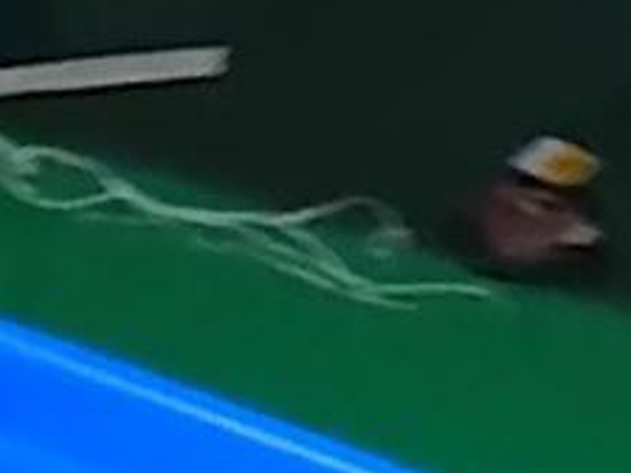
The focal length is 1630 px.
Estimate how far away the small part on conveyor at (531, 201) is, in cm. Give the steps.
Opposite edges: (538, 136), (538, 265)
Real size ≈ 4.2 cm
Size in the image = 265 − 136 = 129 px
Depth = focal length × real size / size in the image = 1630 × 4.2 / 129 = 53.1 cm
